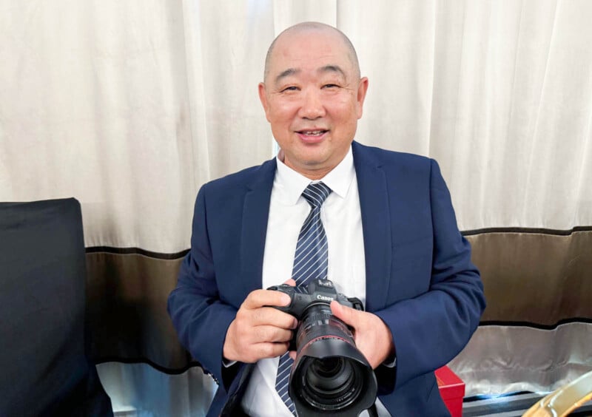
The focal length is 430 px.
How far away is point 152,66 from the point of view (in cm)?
124

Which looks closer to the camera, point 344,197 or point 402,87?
point 344,197

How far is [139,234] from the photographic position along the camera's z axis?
134 centimetres

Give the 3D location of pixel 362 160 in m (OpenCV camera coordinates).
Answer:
(0.17, -0.12, 1.05)

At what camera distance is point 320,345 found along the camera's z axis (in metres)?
0.59

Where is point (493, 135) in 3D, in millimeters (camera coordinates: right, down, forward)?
(688, -254, 1484)

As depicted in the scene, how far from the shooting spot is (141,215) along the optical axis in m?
1.32

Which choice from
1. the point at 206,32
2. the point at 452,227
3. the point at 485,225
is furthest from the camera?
the point at 485,225

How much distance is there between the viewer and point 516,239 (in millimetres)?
1583

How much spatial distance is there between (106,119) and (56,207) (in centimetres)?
32

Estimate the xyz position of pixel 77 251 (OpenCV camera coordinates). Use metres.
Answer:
(-0.57, 0.11, 1.10)

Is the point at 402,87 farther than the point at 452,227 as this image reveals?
Yes

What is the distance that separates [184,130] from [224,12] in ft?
1.20

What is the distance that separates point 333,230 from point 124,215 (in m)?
0.70

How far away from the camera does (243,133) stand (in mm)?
1343

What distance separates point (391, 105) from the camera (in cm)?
141

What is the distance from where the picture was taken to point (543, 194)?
1556 mm

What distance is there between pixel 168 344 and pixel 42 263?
0.50 m

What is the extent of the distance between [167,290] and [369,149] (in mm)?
770

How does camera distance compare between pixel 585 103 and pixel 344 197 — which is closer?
pixel 344 197

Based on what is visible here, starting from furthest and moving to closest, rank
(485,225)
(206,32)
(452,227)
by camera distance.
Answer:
(485,225)
(206,32)
(452,227)

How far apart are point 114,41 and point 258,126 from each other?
47cm

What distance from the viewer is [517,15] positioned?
1401 millimetres
